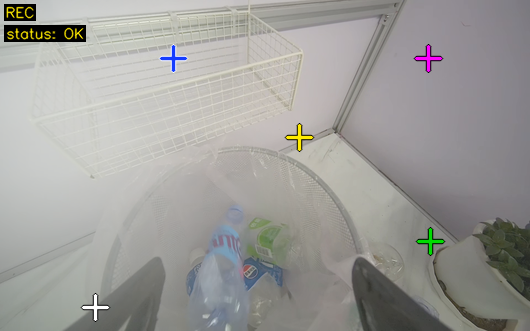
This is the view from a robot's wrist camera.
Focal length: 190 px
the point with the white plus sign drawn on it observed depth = 64 mm.
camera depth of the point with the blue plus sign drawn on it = 310 mm.
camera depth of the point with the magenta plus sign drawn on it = 474 mm.
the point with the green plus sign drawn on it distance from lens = 504 mm.
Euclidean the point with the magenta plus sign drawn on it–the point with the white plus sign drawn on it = 702 mm.
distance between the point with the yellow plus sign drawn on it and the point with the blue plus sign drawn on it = 496 mm.
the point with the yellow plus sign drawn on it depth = 704 mm.
